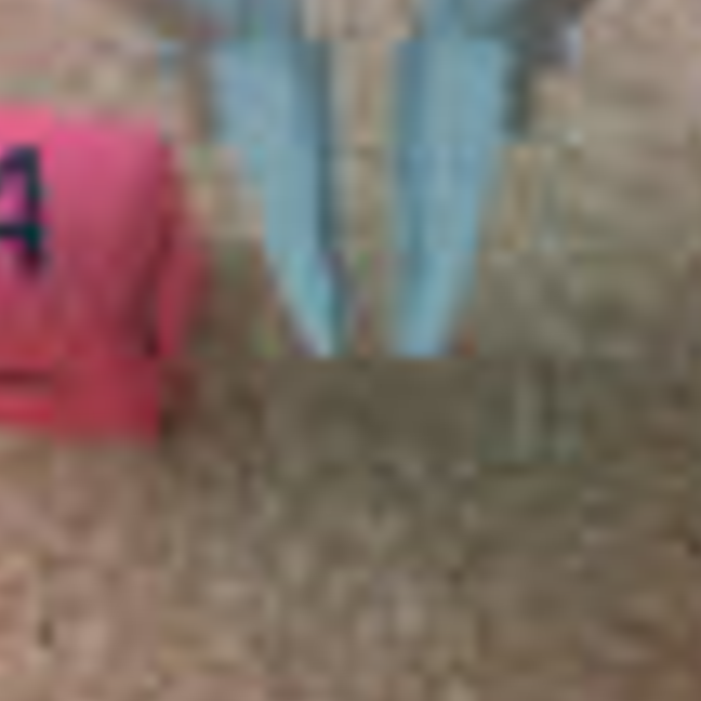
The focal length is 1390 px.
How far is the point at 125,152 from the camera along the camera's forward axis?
20.2cm

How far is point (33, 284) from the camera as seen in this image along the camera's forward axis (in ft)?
0.626

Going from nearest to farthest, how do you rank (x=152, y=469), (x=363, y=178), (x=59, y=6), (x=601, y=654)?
(x=601, y=654) → (x=152, y=469) → (x=363, y=178) → (x=59, y=6)

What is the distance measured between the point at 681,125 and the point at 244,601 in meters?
0.109

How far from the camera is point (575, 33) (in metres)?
0.249

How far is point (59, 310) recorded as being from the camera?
0.619ft

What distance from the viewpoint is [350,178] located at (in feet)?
0.781

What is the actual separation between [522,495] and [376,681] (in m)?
0.034

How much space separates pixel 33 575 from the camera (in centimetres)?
20.6

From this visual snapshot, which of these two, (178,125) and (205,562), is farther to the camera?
(178,125)

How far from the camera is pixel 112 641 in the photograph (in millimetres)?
200

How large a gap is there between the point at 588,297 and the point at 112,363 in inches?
2.96

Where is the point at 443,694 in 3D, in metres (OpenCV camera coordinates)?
(0.013, 0.046, 0.190)

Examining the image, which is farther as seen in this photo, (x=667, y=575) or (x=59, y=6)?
(x=59, y=6)

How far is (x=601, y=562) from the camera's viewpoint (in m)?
0.197

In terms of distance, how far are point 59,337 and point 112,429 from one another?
0.091 ft

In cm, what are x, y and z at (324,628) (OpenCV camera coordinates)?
(-0.4, 3.9, 19.7)

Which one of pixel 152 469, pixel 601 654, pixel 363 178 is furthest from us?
pixel 363 178

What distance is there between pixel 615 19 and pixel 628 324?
0.066 m

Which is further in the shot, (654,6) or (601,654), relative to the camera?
(654,6)

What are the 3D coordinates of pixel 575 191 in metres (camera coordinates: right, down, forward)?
(0.038, -0.027, 0.231)

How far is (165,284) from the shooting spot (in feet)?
0.704

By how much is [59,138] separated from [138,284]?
0.024 meters
